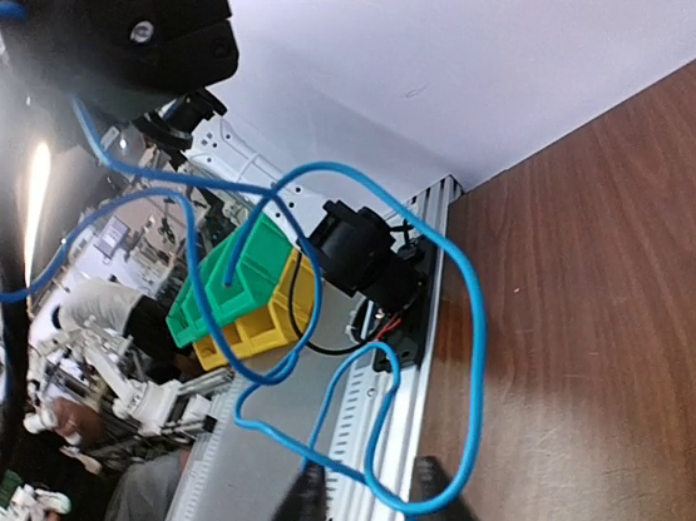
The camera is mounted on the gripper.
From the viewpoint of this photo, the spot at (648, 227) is 298 millimeters away.
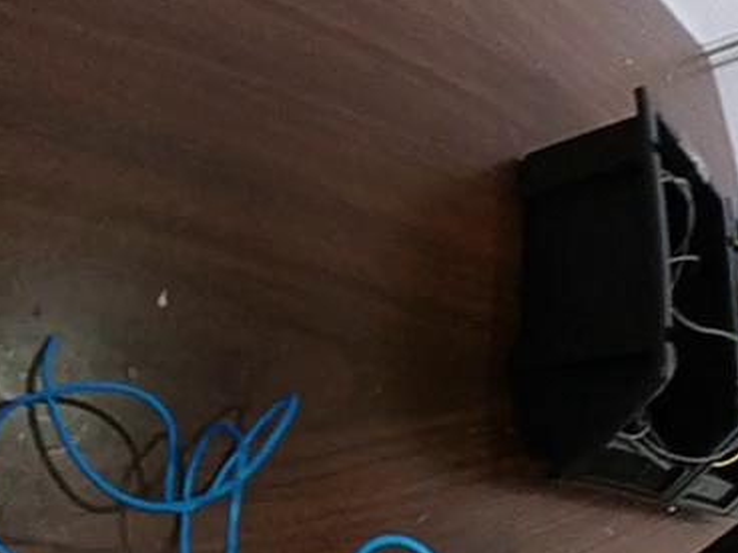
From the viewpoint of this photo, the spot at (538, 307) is 312 millimeters away.
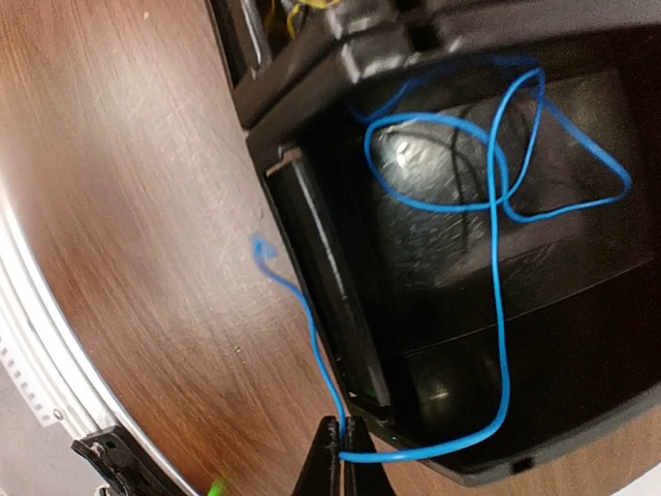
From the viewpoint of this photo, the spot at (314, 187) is 101 millimeters away.
